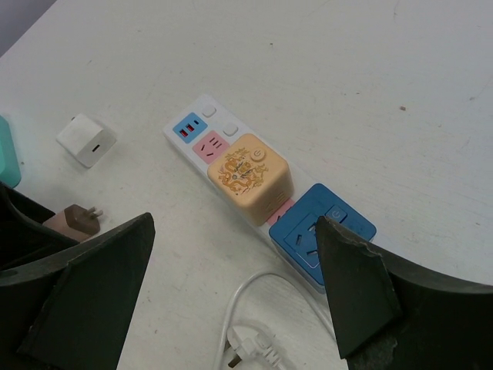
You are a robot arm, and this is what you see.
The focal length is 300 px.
To fit around the tan cube at (252, 175), the fingers should spread 7 cm.
The tan cube at (252, 175) lies at roughly 26 cm from the camera.
